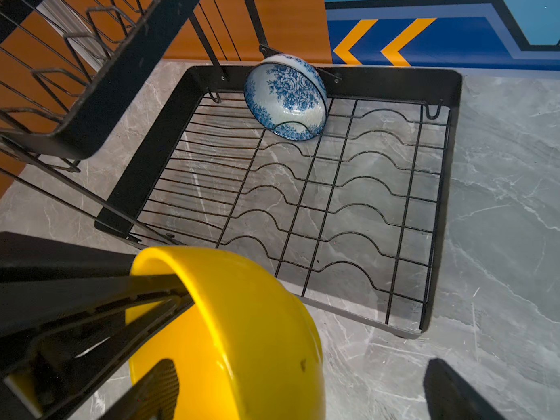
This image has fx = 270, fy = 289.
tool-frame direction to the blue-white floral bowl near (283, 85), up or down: up
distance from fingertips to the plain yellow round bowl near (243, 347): 3 centimeters
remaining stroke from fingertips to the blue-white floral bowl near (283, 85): 37 centimeters
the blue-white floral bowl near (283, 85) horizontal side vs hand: left
